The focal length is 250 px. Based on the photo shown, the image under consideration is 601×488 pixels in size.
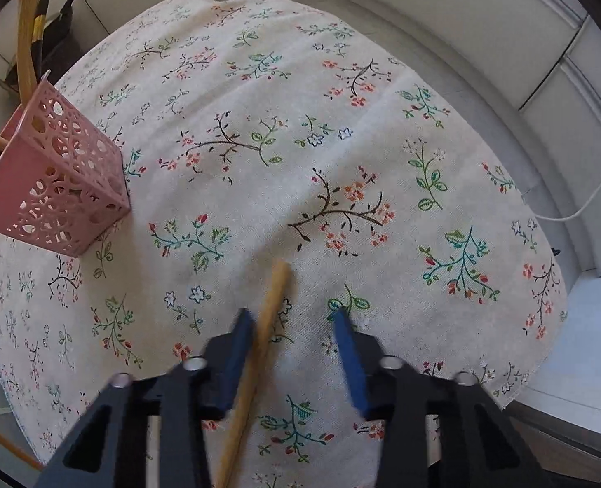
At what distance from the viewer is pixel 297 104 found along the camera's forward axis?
150 mm

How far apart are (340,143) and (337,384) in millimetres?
133

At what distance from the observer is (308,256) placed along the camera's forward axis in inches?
5.08

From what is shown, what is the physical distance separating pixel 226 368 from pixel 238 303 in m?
0.050

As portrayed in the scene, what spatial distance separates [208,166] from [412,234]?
125 millimetres

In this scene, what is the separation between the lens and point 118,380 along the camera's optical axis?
6.2 cm

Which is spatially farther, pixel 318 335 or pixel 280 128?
pixel 280 128

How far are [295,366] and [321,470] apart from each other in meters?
0.069

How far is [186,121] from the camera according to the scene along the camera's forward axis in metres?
0.155

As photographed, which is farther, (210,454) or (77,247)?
(77,247)

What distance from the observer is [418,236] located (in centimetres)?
12.8

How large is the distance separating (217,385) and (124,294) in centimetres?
10.5

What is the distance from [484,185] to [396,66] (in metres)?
0.114

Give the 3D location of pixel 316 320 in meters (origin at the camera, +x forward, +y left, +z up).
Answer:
(0.122, -0.008, -0.038)

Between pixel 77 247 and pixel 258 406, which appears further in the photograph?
pixel 77 247

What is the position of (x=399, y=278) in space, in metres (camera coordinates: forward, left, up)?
(0.124, -0.051, -0.017)

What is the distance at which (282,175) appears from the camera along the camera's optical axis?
0.456 feet

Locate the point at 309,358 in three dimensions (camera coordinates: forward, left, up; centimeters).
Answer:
(11.7, -0.5, -5.7)

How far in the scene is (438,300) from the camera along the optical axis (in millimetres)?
119

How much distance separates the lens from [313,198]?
0.134 metres

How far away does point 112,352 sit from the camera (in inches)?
4.82
